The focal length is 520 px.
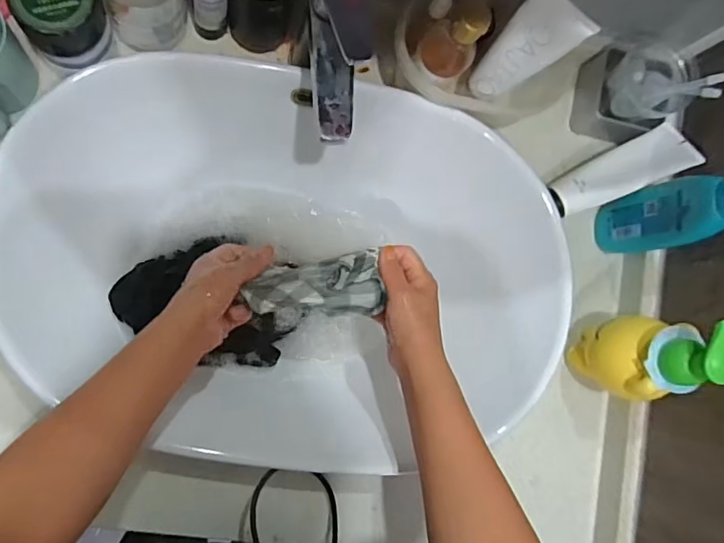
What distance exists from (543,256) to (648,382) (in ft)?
0.50

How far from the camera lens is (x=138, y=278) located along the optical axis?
0.53m

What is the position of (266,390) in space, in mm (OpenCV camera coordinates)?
(-108, 132, 569)

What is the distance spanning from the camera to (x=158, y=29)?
0.49 metres

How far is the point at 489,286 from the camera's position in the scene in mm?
613

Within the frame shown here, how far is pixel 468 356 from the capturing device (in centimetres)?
61.5

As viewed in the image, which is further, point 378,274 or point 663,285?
point 663,285

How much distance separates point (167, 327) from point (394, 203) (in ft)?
1.07

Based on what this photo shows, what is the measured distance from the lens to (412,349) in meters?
0.48

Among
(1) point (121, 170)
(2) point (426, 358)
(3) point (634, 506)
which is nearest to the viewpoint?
(2) point (426, 358)

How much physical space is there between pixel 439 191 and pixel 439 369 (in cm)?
23.2

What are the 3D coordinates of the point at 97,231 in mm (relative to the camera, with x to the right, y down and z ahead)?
(-281, -42, 521)

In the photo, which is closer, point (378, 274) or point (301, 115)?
point (378, 274)

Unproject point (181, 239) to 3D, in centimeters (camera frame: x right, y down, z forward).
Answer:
(-21.2, -3.7, 58.8)

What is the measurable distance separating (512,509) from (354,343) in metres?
0.27

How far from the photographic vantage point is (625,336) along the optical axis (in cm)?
56.3

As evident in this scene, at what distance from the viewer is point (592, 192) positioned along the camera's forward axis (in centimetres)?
61.2

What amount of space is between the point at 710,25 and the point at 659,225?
0.716ft

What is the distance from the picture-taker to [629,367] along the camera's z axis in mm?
552

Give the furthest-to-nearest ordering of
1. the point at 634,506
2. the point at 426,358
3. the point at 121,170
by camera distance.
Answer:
1. the point at 634,506
2. the point at 121,170
3. the point at 426,358

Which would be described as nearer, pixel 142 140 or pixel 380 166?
pixel 142 140

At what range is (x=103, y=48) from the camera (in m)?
0.48

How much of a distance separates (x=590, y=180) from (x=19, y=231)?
0.58 m
